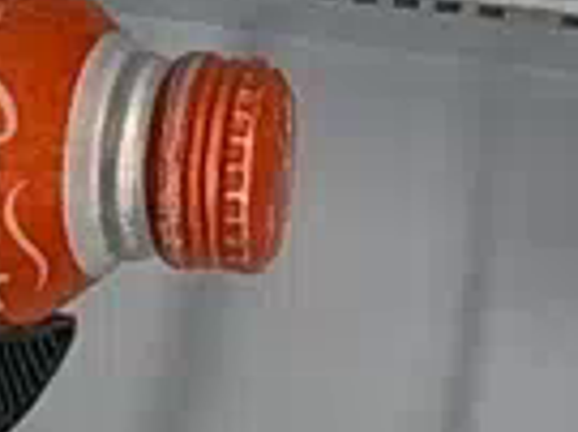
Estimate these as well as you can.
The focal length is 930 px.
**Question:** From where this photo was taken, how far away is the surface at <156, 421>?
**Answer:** About 318 millimeters

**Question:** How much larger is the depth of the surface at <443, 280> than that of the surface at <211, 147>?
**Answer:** About 162 millimeters

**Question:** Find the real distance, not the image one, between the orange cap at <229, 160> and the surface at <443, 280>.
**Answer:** About 176 millimeters

